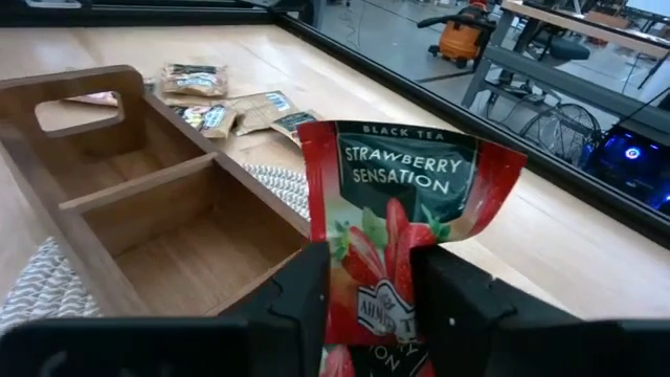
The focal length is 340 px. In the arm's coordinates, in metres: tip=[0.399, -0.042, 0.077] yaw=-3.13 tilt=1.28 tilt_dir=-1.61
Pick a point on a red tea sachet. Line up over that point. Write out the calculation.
Red tea sachet: pixel (403, 225)
Spot straight below the gripper: (369, 247)
Gap right in the picture ≈ 0.003 m
Gap up in the picture ≈ -0.012 m (measured in the arm's xy plane; from this camera angle, the point appears above the landing spot)
Picture right, in the arm's axes = (cos(yaw), sin(yaw)) = (cos(-3.13), sin(-3.13)) = (-1.000, -0.012)
Picture up, in the arm's axes = (-sin(yaw), cos(yaw)) = (0.012, -1.000)
Move = gap right × picture right + gap up × picture up = 0.003 × (-1.000, -0.012) + (-0.012) × (0.012, -1.000) = (-0.003, 0.012) m
Target = tip + move = (0.399, -0.042) + (-0.003, 0.012) = (0.396, -0.030) m
Distance to move = √((-0.003)² + 0.012²) = 0.012 m
Lined up before the move (within 0.02 m)? 0.012 < 0.02, so yes
